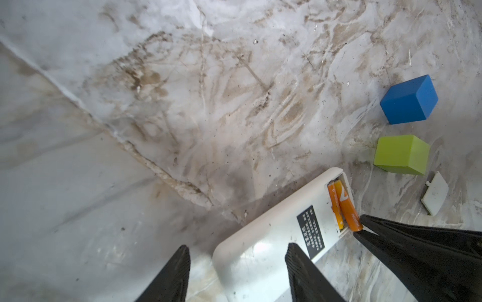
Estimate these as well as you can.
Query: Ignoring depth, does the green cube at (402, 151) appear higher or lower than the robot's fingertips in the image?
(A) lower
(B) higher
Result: (B)
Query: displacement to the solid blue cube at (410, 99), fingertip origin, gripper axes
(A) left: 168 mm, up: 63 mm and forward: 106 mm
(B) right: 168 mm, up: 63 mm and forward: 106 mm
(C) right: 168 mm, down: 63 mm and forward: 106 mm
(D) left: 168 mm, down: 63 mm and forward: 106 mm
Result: (B)
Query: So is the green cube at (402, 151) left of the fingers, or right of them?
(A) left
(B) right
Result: (B)
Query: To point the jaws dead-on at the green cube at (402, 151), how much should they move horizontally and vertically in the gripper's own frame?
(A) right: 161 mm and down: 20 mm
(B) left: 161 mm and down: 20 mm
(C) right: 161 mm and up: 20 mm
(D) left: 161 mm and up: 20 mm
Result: (C)
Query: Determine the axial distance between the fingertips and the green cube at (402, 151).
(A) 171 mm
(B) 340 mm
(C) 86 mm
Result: (C)
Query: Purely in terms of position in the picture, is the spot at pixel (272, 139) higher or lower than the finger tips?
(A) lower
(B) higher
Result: (B)
